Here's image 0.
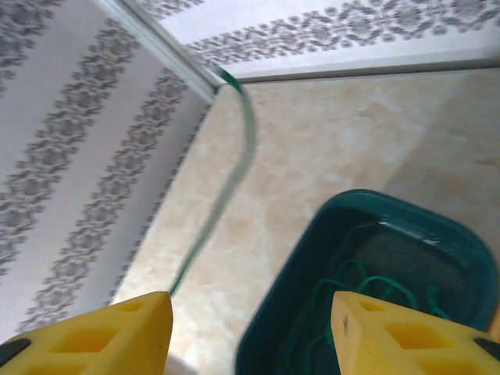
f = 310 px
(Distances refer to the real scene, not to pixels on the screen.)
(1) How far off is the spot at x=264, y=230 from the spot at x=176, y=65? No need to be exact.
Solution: 43cm
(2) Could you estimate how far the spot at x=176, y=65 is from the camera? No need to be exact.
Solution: 66cm
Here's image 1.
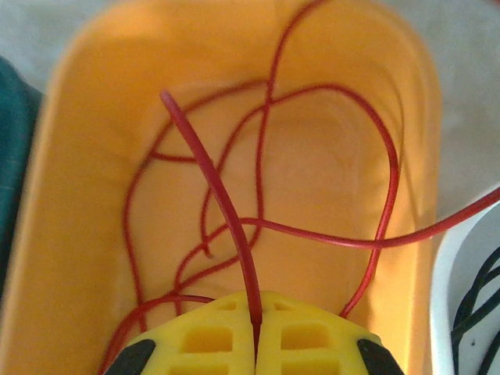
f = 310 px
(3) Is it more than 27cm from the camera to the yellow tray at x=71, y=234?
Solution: no
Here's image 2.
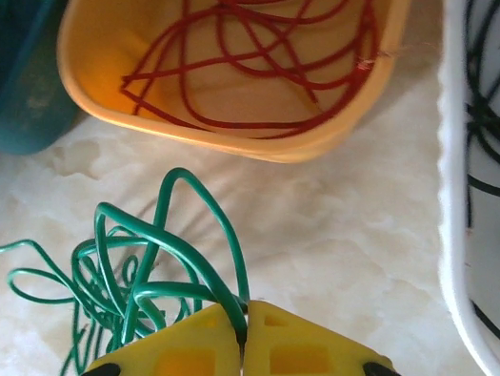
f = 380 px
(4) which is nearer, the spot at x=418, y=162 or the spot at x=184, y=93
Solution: the spot at x=418, y=162
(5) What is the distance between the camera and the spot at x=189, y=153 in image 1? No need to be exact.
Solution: 19cm
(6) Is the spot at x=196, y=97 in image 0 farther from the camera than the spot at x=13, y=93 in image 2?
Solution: yes
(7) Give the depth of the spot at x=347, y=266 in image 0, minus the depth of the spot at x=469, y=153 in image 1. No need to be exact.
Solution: 18cm
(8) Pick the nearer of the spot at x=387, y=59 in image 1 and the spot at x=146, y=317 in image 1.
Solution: the spot at x=387, y=59 in image 1
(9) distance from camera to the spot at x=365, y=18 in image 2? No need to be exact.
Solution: 21cm
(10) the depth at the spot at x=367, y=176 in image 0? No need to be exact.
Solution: 38cm
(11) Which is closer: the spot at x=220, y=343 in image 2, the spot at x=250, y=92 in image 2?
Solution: the spot at x=220, y=343 in image 2
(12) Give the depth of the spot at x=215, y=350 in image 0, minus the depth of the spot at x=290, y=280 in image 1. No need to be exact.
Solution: 24cm
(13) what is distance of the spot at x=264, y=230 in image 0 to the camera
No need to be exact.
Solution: 44cm
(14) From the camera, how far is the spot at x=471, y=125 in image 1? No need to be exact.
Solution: 17cm
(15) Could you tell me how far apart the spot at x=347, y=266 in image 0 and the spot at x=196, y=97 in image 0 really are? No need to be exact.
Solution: 54cm
